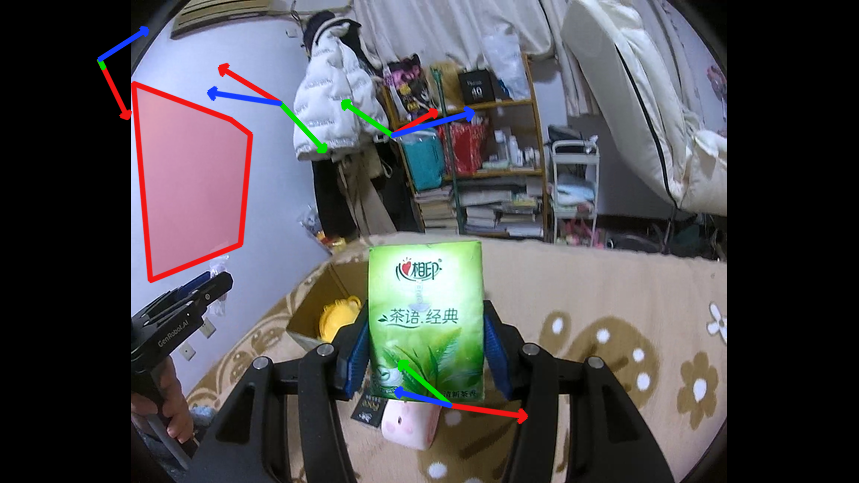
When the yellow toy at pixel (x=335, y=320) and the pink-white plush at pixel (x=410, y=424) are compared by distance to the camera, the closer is the pink-white plush.
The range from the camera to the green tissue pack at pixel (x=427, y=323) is 93 millimeters.
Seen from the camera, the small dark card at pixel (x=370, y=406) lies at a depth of 229 millimeters.
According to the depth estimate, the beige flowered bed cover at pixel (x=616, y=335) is 231 millimeters from the camera.
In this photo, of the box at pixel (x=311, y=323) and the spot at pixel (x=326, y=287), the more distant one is the spot at pixel (x=326, y=287).
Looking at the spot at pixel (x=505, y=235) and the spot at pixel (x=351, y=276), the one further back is the spot at pixel (x=505, y=235).
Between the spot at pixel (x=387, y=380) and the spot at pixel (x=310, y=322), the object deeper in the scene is the spot at pixel (x=310, y=322).
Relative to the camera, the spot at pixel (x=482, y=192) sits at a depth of 1110 millimeters.
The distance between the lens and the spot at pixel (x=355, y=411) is 228 millimeters.
